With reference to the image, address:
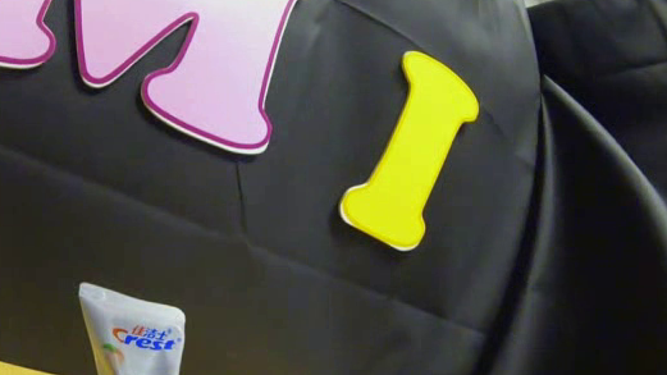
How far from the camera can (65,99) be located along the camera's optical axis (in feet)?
1.014

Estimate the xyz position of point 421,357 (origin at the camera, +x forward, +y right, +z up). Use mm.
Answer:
(689, 190, -329)

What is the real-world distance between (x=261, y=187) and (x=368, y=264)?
0.700 feet

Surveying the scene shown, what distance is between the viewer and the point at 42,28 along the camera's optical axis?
0.283 meters

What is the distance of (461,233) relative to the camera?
692 mm

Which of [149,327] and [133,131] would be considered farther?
[133,131]

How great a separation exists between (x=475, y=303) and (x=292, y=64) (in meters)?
0.599

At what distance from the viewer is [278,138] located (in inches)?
17.96

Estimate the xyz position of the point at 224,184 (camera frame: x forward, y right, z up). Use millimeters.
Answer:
(420, -114, 3)

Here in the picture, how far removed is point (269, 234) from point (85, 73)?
280mm

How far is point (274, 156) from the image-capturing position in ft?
1.493

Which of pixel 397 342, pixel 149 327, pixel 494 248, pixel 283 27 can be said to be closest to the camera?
pixel 149 327

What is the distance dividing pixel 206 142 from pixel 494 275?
0.657m

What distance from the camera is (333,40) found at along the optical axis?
0.505 meters

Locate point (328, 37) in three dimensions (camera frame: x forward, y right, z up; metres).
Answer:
(0.500, 0.010, 0.212)

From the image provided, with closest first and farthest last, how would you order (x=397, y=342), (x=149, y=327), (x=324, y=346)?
(x=149, y=327) < (x=324, y=346) < (x=397, y=342)

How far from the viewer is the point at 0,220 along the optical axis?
283mm

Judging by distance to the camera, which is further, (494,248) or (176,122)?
(494,248)

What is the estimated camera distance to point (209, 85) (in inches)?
15.52

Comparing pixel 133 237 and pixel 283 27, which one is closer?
pixel 133 237

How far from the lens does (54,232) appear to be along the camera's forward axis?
0.317 m

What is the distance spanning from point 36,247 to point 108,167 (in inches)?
4.60

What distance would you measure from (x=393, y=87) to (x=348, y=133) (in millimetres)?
119
